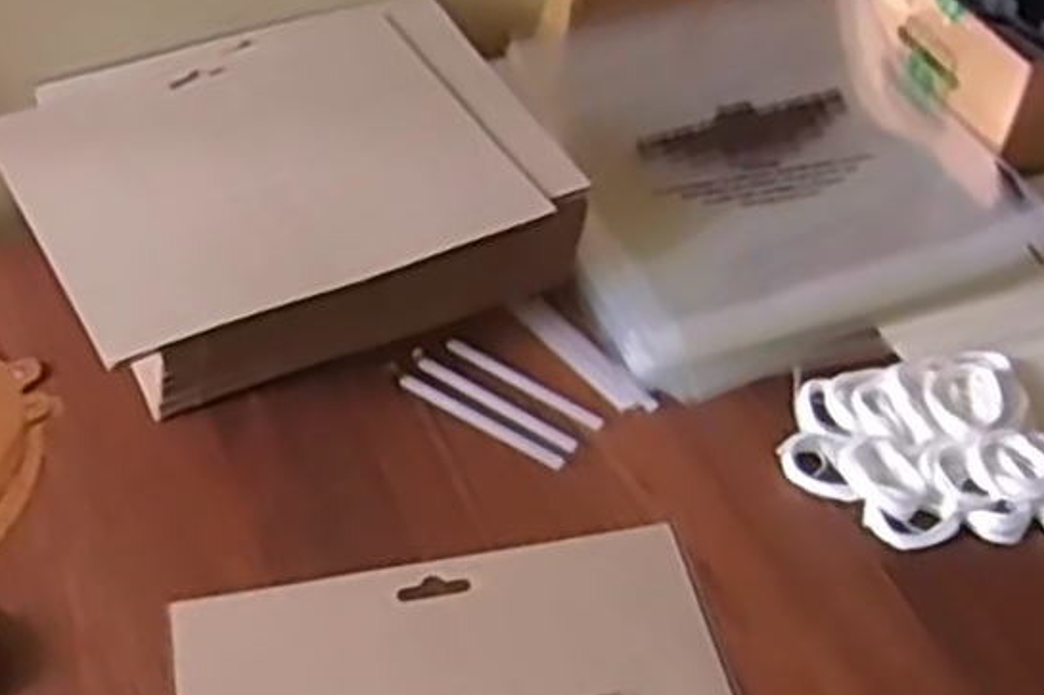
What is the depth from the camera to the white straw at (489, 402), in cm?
55.6
